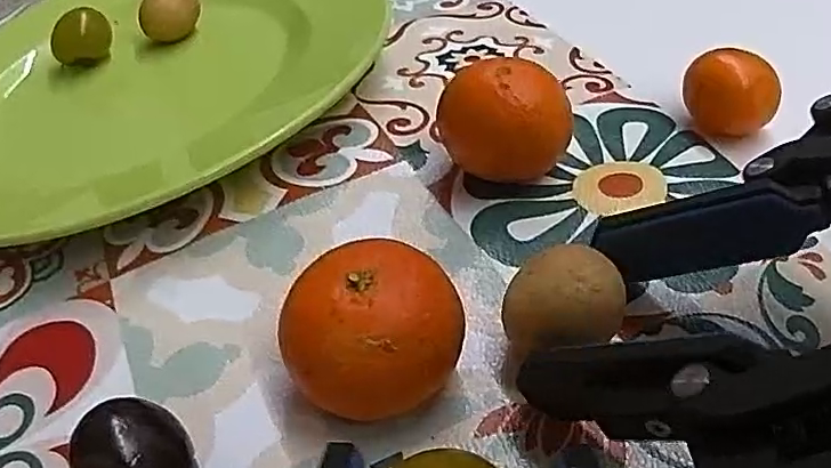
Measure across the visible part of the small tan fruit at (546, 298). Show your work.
Physical span ≈ 2.7 cm
Edges: (502, 305), (623, 287)
Span in the image = √((623 - 502)² + (305 - 287)²) = 122 px
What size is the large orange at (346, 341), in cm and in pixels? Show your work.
Physical span ≈ 3.9 cm
Edges: (288, 371), (454, 288)
Span in the image = √((454 - 288)² + (371 - 288)²) = 186 px
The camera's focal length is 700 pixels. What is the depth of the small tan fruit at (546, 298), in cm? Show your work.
Depth = focal length × physical span / span in the image = 700 × 2.7 / 122 = 15.5 cm
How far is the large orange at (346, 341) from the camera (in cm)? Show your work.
Depth = focal length × physical span / span in the image = 700 × 3.9 / 186 = 14.7 cm
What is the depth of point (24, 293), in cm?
18.8
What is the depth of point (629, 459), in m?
0.148
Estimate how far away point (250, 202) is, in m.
0.210
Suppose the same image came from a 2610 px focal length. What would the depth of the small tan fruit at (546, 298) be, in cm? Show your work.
Depth = focal length × physical span / span in the image = 2610 × 2.7 / 122 = 57.8 cm
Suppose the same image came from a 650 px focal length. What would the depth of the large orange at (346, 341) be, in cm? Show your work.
Depth = focal length × physical span / span in the image = 650 × 3.9 / 186 = 13.6 cm
